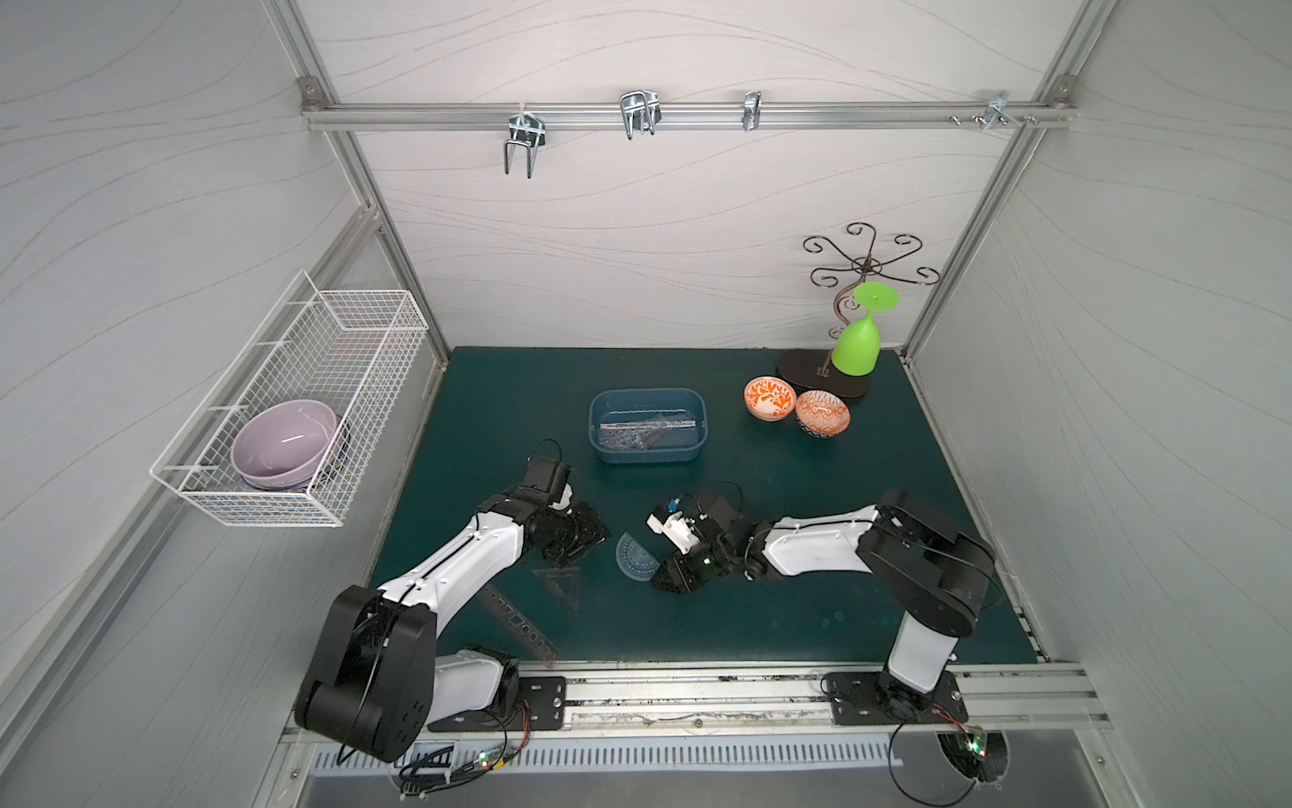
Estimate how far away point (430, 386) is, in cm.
121.9
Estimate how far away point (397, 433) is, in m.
1.088
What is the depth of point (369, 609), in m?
0.448
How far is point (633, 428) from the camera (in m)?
1.066
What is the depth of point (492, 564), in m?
0.565
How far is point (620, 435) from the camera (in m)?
1.065
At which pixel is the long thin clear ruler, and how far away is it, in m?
(640, 425), 1.076 m
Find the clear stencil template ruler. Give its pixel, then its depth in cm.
(636, 435), 106.4 cm
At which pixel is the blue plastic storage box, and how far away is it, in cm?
(626, 425), 107.8 cm
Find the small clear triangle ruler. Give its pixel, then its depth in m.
(568, 588), 0.868 m
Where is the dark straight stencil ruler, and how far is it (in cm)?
(535, 638), 81.5 cm
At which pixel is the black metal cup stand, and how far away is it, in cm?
(813, 372), 117.3 cm
